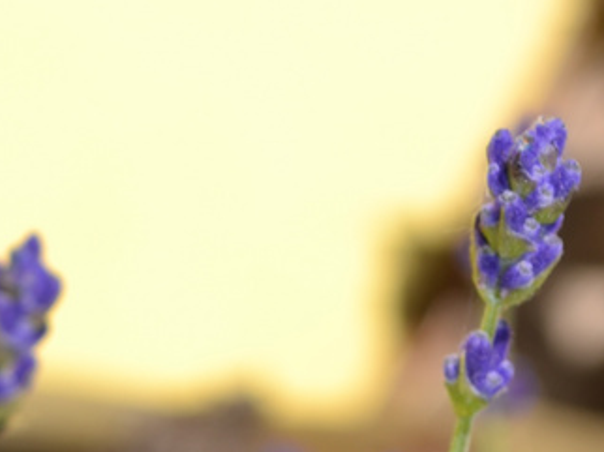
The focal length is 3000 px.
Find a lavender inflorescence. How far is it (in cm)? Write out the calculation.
Pixel: (511, 250)
Edge pixels: (469, 413), (548, 119)
Apparent size = √((548 − 469)² + (413 − 119)²) = 304 px
Physical size ≈ 3.5 cm
Depth = focal length × physical size ÷ apparent size = 3000 × 3.5 ÷ 304 = 34.5 cm
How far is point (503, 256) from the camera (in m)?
0.345
